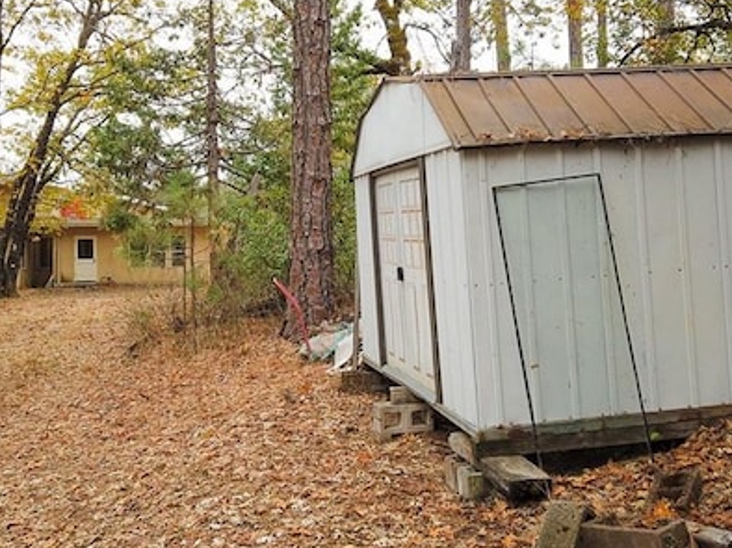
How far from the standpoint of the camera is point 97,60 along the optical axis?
762 inches

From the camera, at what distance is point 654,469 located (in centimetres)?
427

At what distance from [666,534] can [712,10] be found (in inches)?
334

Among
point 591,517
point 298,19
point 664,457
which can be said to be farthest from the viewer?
point 298,19

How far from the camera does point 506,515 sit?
412 centimetres

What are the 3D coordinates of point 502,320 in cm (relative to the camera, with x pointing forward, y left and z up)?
(428, -78, -26)

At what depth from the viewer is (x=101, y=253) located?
2579cm

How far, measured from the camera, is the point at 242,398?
715 centimetres

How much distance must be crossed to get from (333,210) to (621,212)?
20.6 ft

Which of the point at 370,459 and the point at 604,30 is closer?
the point at 370,459

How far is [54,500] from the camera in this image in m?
5.40

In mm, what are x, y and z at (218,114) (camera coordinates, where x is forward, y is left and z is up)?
(17909, 3676, 3972)

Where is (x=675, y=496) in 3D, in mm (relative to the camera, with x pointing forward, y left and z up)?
(3868, -1557, -1122)

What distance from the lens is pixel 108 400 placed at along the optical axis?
8.25 m

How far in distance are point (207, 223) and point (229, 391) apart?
439 centimetres

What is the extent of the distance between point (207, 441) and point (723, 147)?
4374 millimetres

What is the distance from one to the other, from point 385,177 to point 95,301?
46.7 ft

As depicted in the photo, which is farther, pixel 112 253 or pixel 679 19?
pixel 112 253

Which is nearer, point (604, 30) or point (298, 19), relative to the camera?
point (298, 19)

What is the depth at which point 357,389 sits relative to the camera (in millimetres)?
6809

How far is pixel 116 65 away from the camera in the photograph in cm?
1785

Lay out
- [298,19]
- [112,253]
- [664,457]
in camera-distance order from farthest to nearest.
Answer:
1. [112,253]
2. [298,19]
3. [664,457]

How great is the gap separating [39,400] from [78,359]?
82.5 inches
